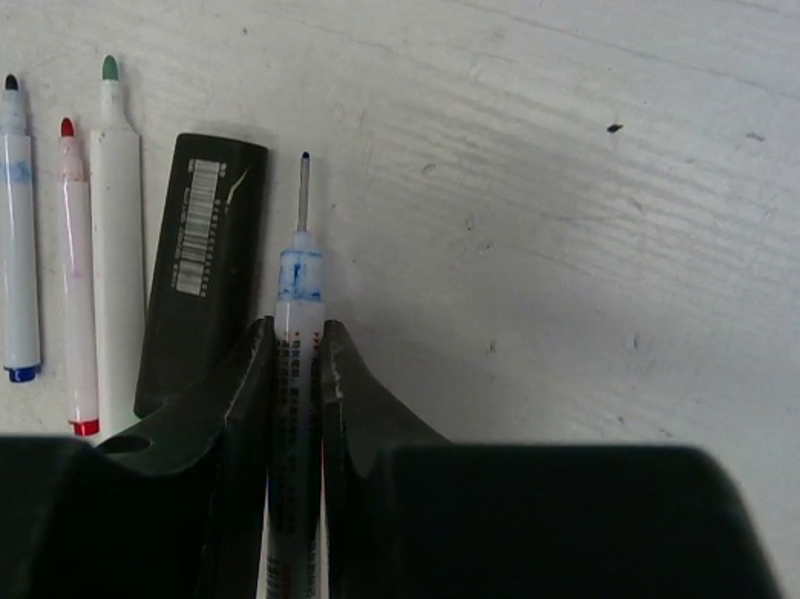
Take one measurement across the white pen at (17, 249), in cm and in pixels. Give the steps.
Real span ~ 8.7 cm
Edges: (12, 75), (22, 381)
Apparent span = sqrt((22 - 12)**2 + (381 - 75)**2) = 306 px
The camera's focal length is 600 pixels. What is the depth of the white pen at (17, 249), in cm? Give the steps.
Depth = focal length * real span / apparent span = 600 * 8.7 / 306 = 17.1 cm
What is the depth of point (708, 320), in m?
0.13
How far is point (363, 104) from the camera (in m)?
0.14
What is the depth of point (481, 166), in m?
0.14
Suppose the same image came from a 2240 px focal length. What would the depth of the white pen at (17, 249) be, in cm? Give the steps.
Depth = focal length * real span / apparent span = 2240 * 8.7 / 306 = 63.7 cm
